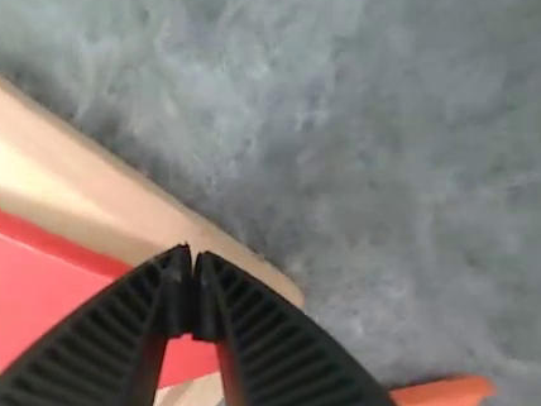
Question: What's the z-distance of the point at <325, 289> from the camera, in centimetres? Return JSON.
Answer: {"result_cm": 16.0}

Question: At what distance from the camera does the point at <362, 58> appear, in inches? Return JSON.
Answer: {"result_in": 5.6}

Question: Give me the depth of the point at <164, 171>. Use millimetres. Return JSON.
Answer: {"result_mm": 145}

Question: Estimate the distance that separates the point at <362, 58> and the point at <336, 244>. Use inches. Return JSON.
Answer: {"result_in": 1.9}

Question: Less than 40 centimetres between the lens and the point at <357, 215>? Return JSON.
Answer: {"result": true}

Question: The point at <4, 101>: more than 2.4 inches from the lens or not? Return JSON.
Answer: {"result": true}

